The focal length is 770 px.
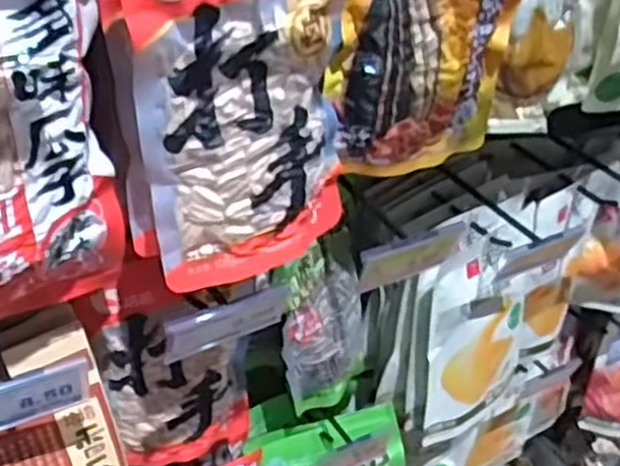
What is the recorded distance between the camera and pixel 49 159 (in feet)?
1.409

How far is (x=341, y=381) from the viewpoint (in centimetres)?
83.8

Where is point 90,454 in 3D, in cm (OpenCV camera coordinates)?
(-17.2, 17.3, 57.7)

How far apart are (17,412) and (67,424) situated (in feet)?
0.294

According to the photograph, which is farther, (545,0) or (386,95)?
(545,0)

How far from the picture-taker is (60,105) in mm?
424

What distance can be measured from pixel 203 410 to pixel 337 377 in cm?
17.5

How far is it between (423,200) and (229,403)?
1.061ft

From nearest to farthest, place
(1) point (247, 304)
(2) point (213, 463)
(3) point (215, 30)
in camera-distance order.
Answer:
(3) point (215, 30)
(1) point (247, 304)
(2) point (213, 463)

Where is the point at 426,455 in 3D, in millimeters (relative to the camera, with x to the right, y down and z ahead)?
(160, 309, 1057)

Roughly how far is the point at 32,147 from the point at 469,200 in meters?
0.561

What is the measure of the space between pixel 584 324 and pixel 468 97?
73.7 cm

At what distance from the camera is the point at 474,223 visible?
0.855 m

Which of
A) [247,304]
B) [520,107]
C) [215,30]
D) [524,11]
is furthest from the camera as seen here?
[520,107]

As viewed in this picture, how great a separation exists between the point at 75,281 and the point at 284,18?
0.218 meters

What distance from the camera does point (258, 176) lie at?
499 millimetres

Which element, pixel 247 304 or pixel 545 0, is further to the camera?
pixel 545 0

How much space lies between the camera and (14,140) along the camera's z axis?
411 millimetres

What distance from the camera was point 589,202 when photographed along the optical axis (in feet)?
3.205

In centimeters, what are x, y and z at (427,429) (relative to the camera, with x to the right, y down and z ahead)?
(13.8, 23.5, 90.8)

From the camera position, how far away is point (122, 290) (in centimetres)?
64.0

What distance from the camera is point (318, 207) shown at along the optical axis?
1.835 ft
